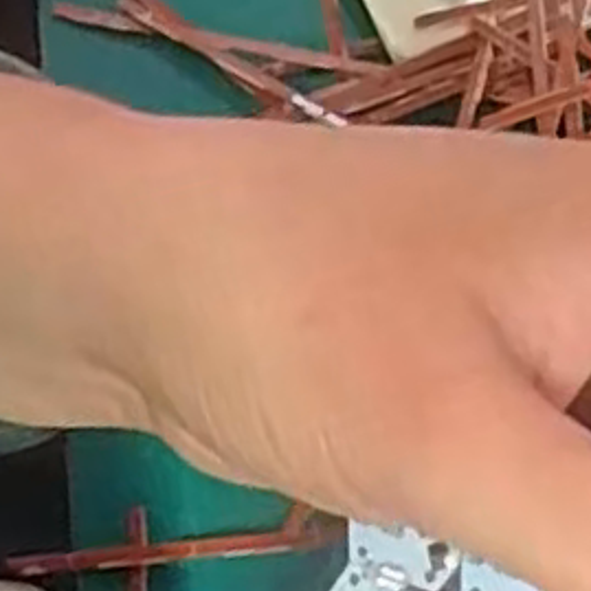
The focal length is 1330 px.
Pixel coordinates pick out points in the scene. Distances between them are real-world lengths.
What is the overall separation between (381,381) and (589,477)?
0.028m

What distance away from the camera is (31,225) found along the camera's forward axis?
19.4 cm

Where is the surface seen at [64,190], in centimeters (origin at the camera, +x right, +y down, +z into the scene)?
(-3.2, -1.5, 19.1)

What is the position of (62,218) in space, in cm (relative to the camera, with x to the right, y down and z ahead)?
(-3.2, -1.1, 19.0)

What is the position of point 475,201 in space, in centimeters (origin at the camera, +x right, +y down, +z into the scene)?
(2.3, -1.2, 16.9)

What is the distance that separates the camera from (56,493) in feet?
1.067

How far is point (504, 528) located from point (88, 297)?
6.8 centimetres

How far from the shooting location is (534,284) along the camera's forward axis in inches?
6.68

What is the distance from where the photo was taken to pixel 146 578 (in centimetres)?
32.3

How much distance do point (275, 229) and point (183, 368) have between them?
0.023 metres

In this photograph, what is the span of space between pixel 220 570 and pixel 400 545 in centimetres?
13.3

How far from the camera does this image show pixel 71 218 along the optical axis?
7.45 inches

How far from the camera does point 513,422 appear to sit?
15.8 cm

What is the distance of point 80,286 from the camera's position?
191 millimetres

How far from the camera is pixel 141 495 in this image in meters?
0.333

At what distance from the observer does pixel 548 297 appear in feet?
0.559
